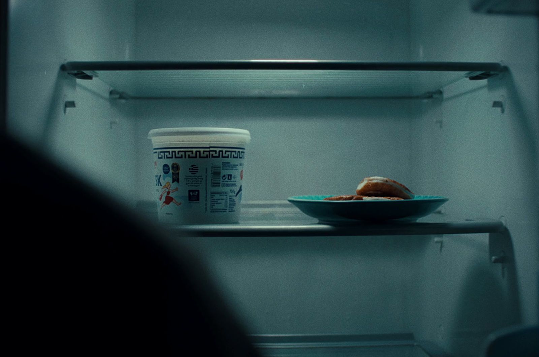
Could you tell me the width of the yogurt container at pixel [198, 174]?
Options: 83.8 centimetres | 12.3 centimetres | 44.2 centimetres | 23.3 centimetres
12.3 centimetres
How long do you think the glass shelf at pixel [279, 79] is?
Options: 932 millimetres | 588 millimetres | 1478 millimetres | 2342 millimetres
588 millimetres
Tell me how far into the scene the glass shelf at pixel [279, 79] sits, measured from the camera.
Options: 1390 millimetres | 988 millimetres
988 millimetres
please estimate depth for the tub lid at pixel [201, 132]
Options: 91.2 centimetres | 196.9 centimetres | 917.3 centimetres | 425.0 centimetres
91.2 centimetres
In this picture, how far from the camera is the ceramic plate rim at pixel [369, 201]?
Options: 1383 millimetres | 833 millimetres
833 millimetres
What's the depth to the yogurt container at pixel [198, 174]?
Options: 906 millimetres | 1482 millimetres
906 millimetres
